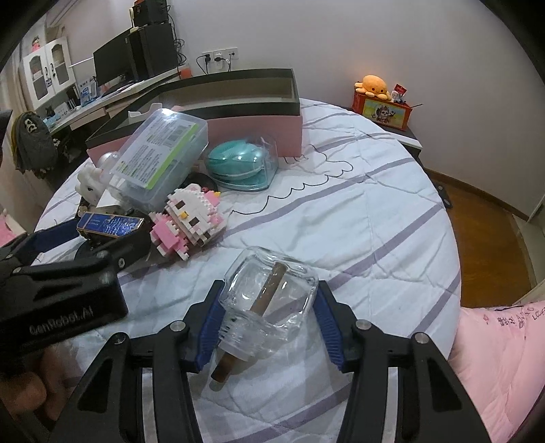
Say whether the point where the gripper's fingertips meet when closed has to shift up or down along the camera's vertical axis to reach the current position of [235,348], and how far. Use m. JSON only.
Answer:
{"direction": "down", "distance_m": 0.021}

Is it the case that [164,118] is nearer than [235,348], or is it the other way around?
[235,348]

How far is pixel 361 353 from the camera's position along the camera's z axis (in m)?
0.061

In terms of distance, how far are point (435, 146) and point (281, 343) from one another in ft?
5.677

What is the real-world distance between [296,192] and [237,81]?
0.307m

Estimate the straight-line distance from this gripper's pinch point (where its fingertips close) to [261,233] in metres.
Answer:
0.040

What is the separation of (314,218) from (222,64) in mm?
1428

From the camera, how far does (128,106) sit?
9.85 inches

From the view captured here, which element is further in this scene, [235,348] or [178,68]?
[178,68]

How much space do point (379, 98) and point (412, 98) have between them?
15.13 inches

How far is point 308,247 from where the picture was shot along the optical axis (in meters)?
0.137

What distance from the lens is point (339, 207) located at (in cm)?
15.9

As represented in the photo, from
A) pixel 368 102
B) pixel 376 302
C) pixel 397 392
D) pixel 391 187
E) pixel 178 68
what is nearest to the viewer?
pixel 397 392

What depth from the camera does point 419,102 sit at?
35.62 inches

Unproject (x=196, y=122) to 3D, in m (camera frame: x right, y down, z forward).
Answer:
(-0.060, -0.092, 0.150)

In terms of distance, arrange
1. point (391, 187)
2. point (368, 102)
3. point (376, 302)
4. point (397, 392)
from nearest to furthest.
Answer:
point (397, 392), point (376, 302), point (391, 187), point (368, 102)

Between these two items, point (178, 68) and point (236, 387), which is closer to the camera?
point (236, 387)

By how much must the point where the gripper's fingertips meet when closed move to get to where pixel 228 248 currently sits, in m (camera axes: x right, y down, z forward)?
(-0.029, -0.027, 0.011)

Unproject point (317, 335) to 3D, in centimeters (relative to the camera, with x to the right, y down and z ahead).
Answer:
(2.6, 5.5, 10.1)

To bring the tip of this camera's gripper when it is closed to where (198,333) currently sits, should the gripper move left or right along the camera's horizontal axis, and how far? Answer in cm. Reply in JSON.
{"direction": "left", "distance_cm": 2.8}

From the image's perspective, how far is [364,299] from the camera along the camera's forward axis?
0.367 ft

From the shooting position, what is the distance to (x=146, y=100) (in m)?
0.295

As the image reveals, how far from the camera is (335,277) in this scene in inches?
4.82

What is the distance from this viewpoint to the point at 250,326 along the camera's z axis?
0.099 meters

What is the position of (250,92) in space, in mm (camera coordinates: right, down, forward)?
(-35, -271, 337)

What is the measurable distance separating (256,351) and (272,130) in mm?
181

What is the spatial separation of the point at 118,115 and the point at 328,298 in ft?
1.241
